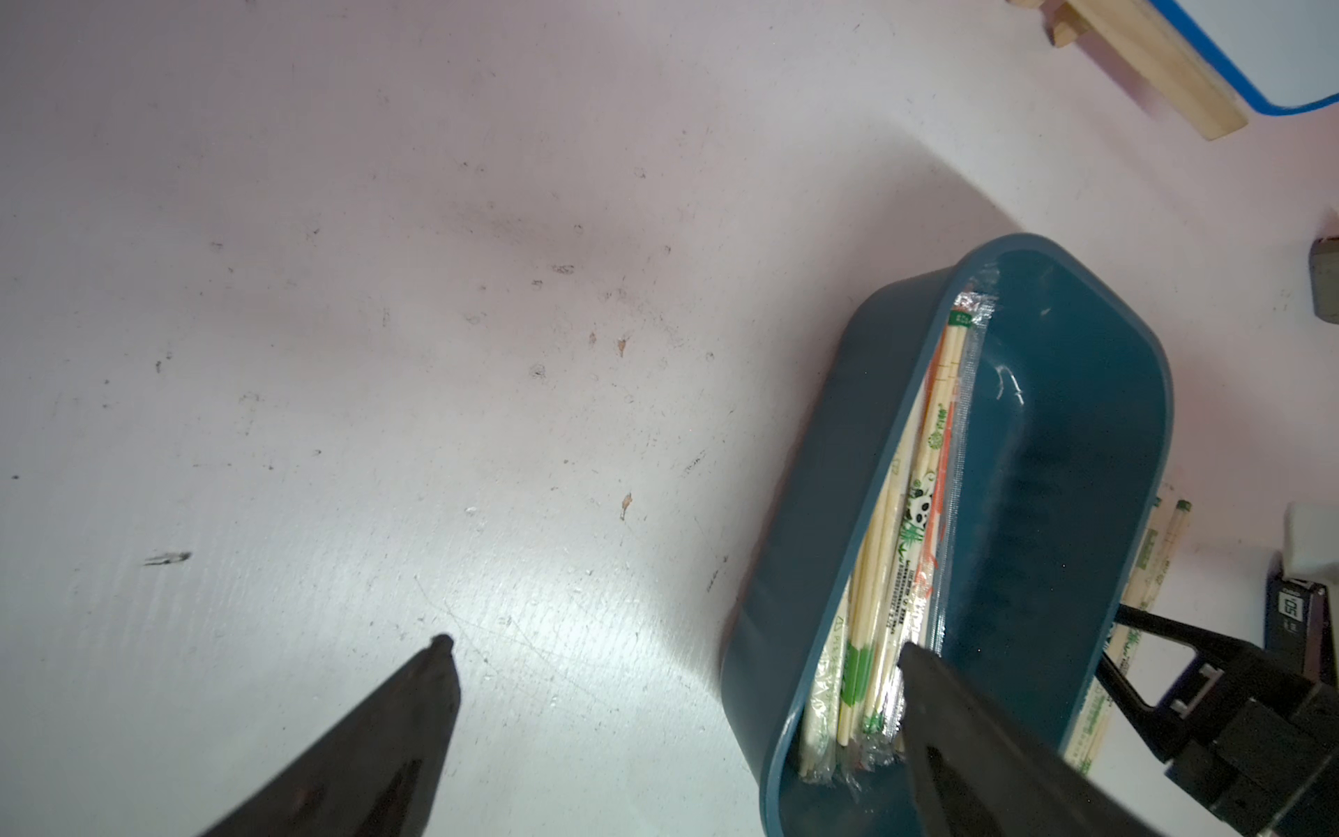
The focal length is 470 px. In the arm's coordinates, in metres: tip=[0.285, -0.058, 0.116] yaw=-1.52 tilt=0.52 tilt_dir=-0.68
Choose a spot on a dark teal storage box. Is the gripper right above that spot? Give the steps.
Dark teal storage box: pixel (1071, 399)
Going straight down, the gripper lands at: (580, 521)
Gap right in the image ≈ 0.257 m
Gap up in the image ≈ 0.043 m
Image right, in the arm's axes = (cos(yaw), sin(yaw)) = (cos(-1.52), sin(-1.52)) = (0.051, -0.999)
Image up, in the arm's axes = (-sin(yaw), cos(yaw)) = (0.999, 0.051)
Move = gap right · image right + gap up · image up = 0.257 · (0.051, -0.999) + 0.043 · (0.999, 0.051) = (0.056, -0.255) m
Goal = tip + move = (0.285, -0.058) + (0.056, -0.255) = (0.341, -0.313) m
Length of the move = √(0.056² + (-0.255)²) = 0.261 m
Lined up (within 0.02 m)? 0.261 ≥ 0.02, so no
